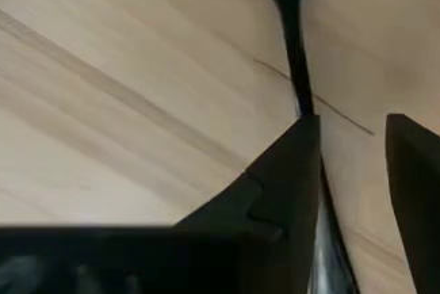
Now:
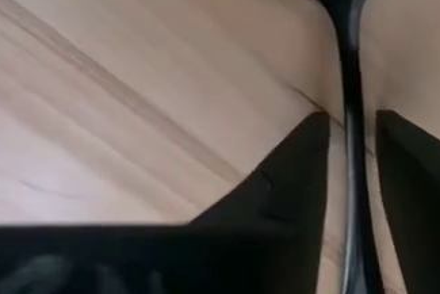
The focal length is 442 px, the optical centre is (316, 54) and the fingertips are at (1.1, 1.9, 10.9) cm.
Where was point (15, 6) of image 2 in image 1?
[7, 18]
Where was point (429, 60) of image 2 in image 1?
[387, 17]
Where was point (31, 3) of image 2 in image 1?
[20, 13]
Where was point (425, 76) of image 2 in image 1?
[386, 34]
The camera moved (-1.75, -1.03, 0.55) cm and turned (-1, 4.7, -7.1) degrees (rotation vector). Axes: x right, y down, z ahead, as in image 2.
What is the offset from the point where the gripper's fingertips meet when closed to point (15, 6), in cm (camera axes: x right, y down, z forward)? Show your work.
Same point in image 1: (7, 18)
Lens distortion: small
With the camera's turn undone = (7, 18) rotated by (1, -4.7, 7.1) degrees = (-43, -35)
Disparity in x = -43 − 15 = -58 px
Pixels from centre = -43 − 316 = -359 px
Depth = (focal length × move right − pixels from centre × move ahead) / disparity = (442 × (-1.75) − (-359) × 0.55) / (-58) = (-773.5 − (-197.45)) / (-58) = -576.05 / (-58) = 9.9 cm
Right of the camera = (x − centre x) × depth / focal length = (15 − 316) × 9.9 / 442 = -6.7 cm
Down from the camera = (y − centre y) × depth / focal length = (6 − 54) × 9.9 / 442 = -1.1 cm
Offset = (right, down, depth) − fingertips = (-6.7, -1.1, 9.9) − (1.1, 1.9, 10.9) = (-7.8, -3.0, -1.0) cm
Between the fingers? no
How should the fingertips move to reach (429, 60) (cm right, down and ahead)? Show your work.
Same point in image 1: (387, 17)
Lens distortion: small
With the camera's turn undone = (387, 17) rotated by (1, -4.7, 7.1) degrees = (355, 16)
Disparity in x = 355 − 429 = -74 px
Pixels from centre = 355 − 316 = 39 px
Depth = (focal length × move right − pixels from centre × move ahead) / disparity = (442 × (-1.75) − 39 × 0.55) / (-74) = (-773.5 − 21.45) / (-74) = -794.95 / (-74) = 10.7 cm
Right of the camera = (x − centre x) × depth / focal length = (429 − 316) × 10.7 / 442 = 2.7 cm
Down from the camera = (y − centre y) × depth / focal length = (60 − 54) × 10.7 / 442 = 0.1 cm
Offset = (right, down, depth) − fingertips = (2.7, 0.1, 10.7) − (1.1, 1.9, 10.9) = (1.6, -1.8, -0.2) cm
Between the fingers? maybe
